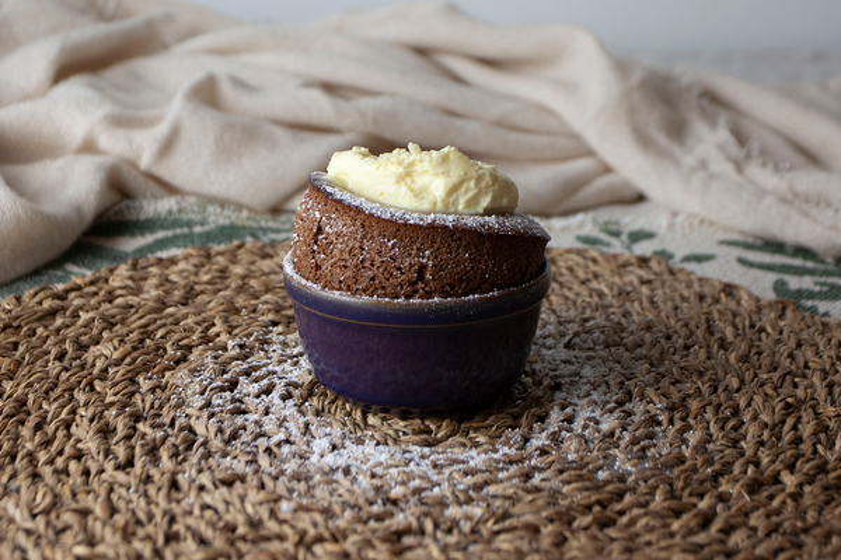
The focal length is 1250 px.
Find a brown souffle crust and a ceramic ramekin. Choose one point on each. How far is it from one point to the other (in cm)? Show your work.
Brown souffle crust: pixel (409, 248), depth ≈ 42.8 cm
Ceramic ramekin: pixel (415, 345), depth ≈ 43.1 cm
Gap across the image ≈ 3.3 cm
Depth gap = 43.1 - 42.8 = 0.3 cm
Distance = √(gap across the image² + depth gap²) = √(3.3² + 0.3²) = 3.3 cm
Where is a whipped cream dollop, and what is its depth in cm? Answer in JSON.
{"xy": [424, 181], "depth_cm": 43.9}
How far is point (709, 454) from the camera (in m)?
0.431
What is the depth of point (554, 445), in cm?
43.6
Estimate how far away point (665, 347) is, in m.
0.511
